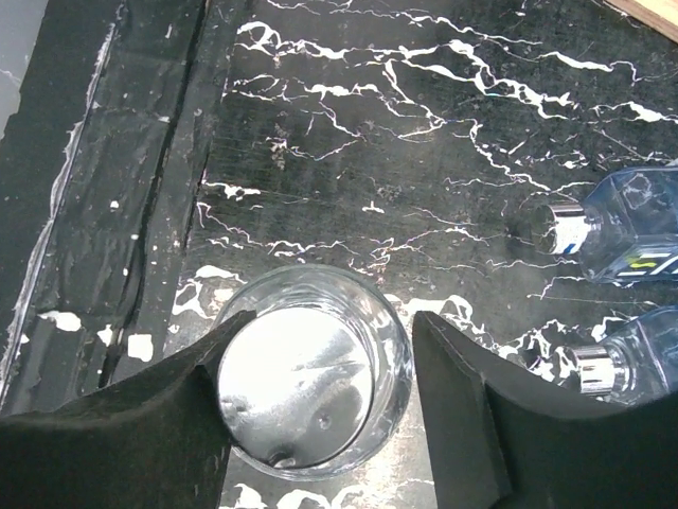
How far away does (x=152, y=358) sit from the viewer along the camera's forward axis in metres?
0.33

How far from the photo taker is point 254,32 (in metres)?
0.38

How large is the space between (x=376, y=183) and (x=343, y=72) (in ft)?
0.32

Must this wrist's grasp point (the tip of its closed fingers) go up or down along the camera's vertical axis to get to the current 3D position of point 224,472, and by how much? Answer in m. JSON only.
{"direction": "down", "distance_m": 0.030}

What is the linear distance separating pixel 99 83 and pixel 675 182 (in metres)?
0.42

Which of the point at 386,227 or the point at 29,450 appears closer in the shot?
the point at 29,450

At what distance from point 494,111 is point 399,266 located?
15.2 centimetres

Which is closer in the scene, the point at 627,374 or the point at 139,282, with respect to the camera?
the point at 627,374

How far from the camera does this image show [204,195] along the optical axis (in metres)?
0.35

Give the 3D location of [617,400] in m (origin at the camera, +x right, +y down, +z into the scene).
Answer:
(0.173, 0.091, 0.282)

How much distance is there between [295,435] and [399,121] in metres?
0.32

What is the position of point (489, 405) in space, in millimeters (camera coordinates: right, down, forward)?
(25, 25, 76)

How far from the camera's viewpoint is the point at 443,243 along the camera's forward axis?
0.35 m

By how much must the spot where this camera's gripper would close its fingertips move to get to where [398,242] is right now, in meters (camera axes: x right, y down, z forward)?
(0.046, -0.030, 0.198)

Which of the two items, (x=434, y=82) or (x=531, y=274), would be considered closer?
(x=531, y=274)

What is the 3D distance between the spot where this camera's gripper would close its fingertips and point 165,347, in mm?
218

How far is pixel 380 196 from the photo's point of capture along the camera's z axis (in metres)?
0.35

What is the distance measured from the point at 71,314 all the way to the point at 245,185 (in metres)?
0.16

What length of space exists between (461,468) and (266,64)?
1.157 ft

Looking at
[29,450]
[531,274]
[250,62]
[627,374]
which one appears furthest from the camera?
[250,62]

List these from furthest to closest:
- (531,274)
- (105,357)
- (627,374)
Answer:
1. (531,274)
2. (105,357)
3. (627,374)

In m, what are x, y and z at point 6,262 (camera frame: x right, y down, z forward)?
(-0.240, 0.006, 0.330)

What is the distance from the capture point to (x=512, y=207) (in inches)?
14.05

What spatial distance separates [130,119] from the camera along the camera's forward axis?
36.0cm

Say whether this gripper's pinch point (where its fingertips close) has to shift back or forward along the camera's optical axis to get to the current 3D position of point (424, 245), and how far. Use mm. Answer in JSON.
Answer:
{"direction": "forward", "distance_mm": 198}

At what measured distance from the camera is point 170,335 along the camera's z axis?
32.5 centimetres

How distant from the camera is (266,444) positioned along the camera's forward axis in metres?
0.09
